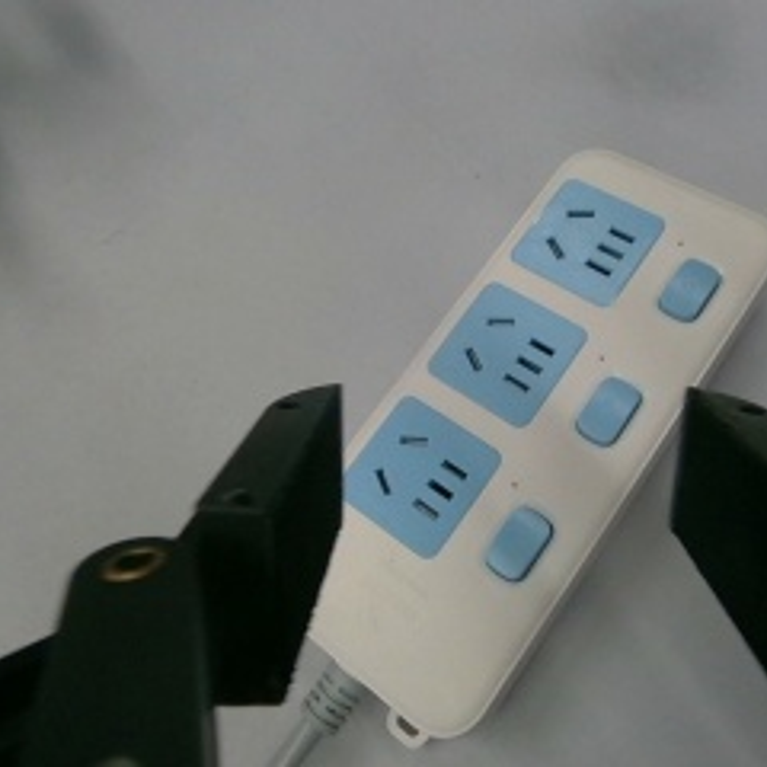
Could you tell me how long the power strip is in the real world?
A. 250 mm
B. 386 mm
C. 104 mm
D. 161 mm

D.

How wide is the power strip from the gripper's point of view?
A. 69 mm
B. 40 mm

A.

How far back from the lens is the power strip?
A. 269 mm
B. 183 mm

B.

